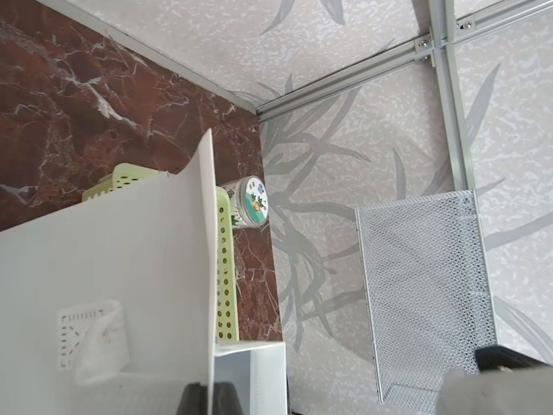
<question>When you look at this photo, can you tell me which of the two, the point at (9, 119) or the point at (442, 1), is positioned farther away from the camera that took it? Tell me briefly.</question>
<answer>The farther one is the point at (442, 1).</answer>
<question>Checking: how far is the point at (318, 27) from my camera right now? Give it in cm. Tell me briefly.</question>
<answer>I'd estimate 59.7 cm.</answer>
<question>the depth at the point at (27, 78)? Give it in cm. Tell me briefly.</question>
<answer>Close to 30.6 cm.</answer>
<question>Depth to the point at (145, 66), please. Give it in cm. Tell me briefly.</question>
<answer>About 47.6 cm.</answer>
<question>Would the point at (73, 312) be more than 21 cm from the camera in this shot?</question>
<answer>nope</answer>
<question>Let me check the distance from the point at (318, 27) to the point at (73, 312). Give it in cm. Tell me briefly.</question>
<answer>Close to 60.9 cm.</answer>
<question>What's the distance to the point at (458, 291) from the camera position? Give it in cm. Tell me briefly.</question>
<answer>Close to 64.3 cm.</answer>
